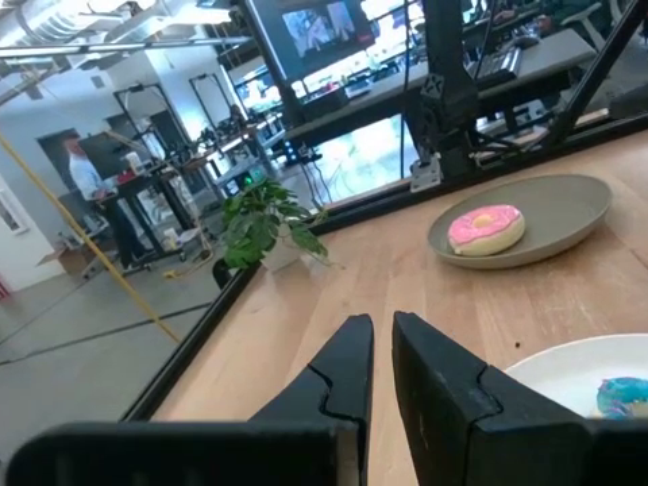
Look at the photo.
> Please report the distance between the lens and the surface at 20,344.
Approximately 3708 mm.
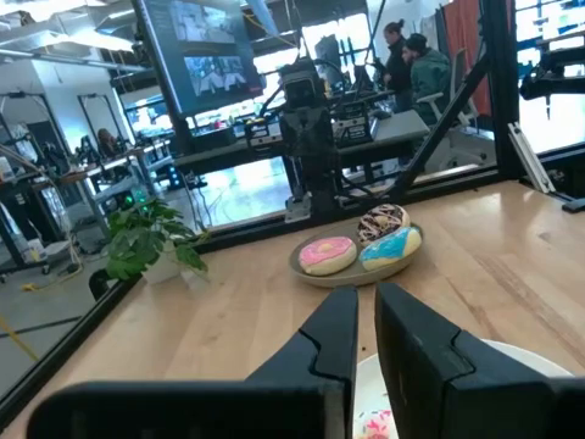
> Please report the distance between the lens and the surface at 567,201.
Approximately 535 mm.
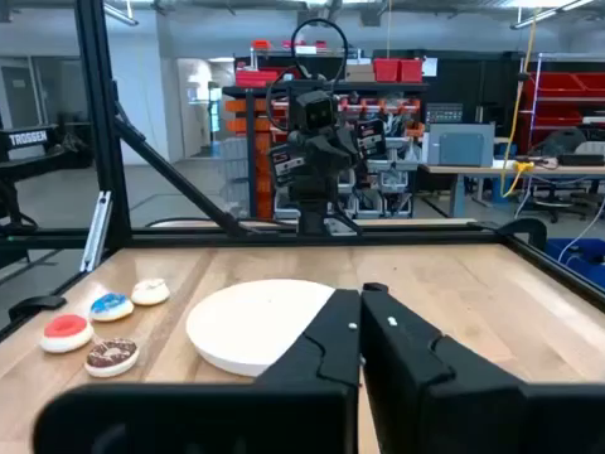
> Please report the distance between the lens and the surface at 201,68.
Approximately 4860 mm.
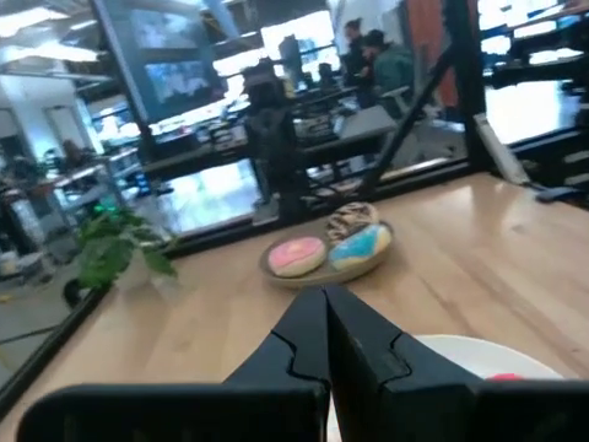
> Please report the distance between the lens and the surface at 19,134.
Approximately 3659 mm.
